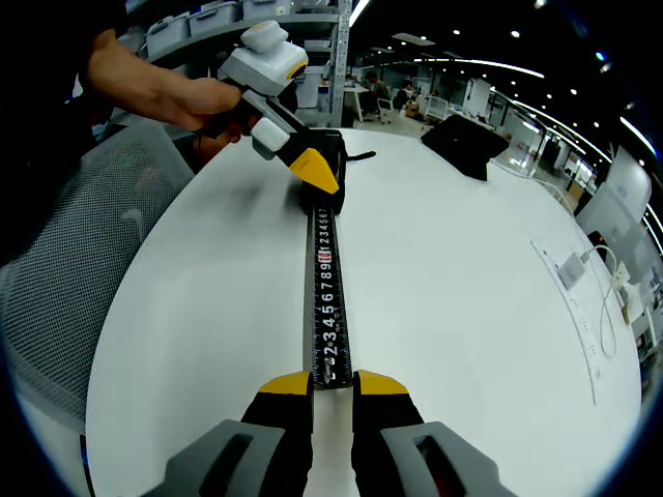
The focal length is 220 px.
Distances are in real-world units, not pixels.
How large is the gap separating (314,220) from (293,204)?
7.0 centimetres

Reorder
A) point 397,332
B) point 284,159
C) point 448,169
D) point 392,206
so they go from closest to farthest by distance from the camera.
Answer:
point 397,332 → point 284,159 → point 392,206 → point 448,169

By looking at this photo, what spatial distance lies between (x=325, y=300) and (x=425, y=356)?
87 mm

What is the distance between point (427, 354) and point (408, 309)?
4.2 cm

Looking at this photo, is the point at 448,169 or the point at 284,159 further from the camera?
the point at 448,169

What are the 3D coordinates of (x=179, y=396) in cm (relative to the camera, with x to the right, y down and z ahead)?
(-11.1, 9.5, 10.7)

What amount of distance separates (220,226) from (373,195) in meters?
0.199

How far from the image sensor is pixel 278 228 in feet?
0.740

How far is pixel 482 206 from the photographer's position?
1.005 ft

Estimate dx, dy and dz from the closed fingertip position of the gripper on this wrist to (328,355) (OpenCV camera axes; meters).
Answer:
(-0.007, -0.009, -0.008)

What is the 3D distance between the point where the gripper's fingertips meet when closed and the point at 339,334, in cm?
1.9

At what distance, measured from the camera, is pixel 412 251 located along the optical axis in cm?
21.7

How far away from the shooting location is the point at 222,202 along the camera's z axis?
255 mm

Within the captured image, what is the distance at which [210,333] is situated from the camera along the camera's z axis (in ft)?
0.471

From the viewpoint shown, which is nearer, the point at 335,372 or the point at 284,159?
the point at 335,372

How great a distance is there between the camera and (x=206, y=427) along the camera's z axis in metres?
0.097

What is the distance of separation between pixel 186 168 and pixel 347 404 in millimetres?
430

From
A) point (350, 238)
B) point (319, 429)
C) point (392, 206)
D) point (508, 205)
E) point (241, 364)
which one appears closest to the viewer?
point (319, 429)

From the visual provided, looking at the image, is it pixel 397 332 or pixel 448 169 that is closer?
pixel 397 332

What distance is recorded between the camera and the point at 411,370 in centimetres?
13.8

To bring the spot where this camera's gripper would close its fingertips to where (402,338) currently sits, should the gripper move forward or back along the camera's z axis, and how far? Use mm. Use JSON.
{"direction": "forward", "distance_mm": 30}

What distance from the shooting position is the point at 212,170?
0.326 meters

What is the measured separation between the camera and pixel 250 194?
0.269 meters

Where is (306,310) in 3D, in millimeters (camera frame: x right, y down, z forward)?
(-22, 36, 166)

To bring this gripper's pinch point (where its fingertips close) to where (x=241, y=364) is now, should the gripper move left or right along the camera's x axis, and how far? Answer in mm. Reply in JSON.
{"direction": "left", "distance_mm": 68}

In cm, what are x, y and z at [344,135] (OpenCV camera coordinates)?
(2.5, -31.9, 47.7)

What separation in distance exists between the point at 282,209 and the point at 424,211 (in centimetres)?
18.2
